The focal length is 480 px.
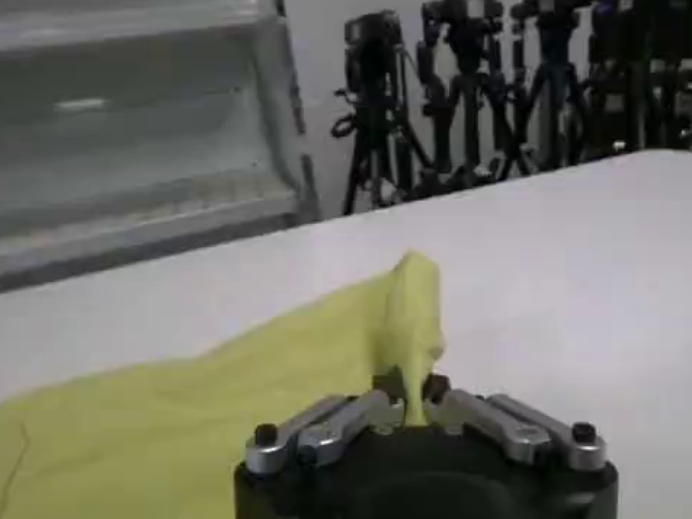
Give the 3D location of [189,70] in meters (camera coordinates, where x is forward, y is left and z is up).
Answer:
(1.223, 0.385, 0.469)

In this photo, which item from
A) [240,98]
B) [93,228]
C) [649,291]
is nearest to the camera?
[649,291]

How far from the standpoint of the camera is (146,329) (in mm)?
378

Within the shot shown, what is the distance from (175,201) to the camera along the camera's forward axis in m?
1.084

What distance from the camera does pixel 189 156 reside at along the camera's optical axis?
1.279 metres

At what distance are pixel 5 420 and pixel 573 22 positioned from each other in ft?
4.625

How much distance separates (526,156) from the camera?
142.8 cm

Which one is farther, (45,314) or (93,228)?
(93,228)

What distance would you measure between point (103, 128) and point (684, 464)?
1.320 m

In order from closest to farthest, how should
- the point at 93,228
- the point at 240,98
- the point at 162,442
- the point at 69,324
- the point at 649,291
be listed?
the point at 162,442
the point at 649,291
the point at 69,324
the point at 93,228
the point at 240,98

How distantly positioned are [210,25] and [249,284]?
0.669 metres

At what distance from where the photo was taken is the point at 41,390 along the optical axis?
308mm

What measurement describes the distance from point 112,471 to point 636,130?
4.857 feet

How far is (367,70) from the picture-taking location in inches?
43.40

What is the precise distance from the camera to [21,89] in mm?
1145

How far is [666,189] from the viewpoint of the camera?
1.647ft

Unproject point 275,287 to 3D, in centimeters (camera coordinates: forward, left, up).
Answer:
(41.3, 5.9, -2.4)

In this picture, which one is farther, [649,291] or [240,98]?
[240,98]

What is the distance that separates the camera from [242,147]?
1301 millimetres

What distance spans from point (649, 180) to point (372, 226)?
0.331 meters

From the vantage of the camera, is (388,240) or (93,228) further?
(93,228)

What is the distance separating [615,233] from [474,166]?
88.1 cm

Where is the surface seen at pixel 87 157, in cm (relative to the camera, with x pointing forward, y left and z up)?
(122.0, 62.9, 24.9)
